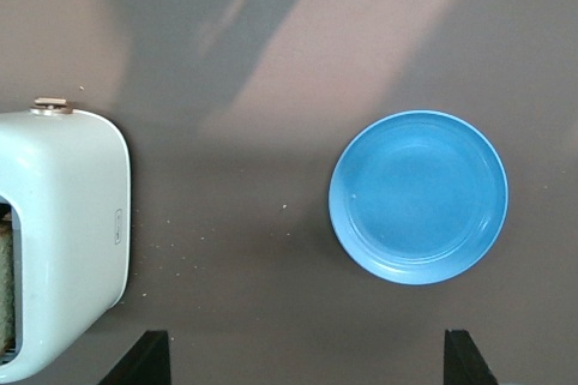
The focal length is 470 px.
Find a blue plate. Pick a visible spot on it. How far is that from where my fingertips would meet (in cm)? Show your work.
Where the fingertips would meet: at (309, 339), depth ≈ 16.4 cm
Blue plate: at (419, 187), depth ≈ 53.2 cm
Ahead = object depth - fingertip depth = 53.2 - 16.4 = 36.8 cm
Right of the fingertips ≈ 10.2 cm
Down from the fingertips ≈ -3.5 cm
Distance = √(ahead² + right² + down²) = √(36.8² + 10.2² + (-3.5)²) = 38.3 cm
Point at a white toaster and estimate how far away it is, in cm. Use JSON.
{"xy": [50, 163], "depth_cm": 37.6}
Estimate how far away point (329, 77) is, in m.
0.515
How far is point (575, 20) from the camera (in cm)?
51.1
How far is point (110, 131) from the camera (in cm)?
48.9
